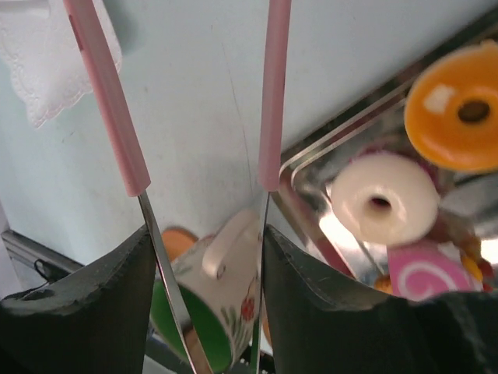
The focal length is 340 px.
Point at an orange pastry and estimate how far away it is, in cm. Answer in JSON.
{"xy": [471, 108], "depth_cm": 18.7}
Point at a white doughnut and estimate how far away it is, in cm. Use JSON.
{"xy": [384, 177], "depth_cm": 22.5}
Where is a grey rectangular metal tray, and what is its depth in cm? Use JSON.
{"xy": [489, 199], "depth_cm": 21.8}
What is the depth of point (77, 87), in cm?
41.4
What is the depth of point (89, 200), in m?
0.527
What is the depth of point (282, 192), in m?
0.303
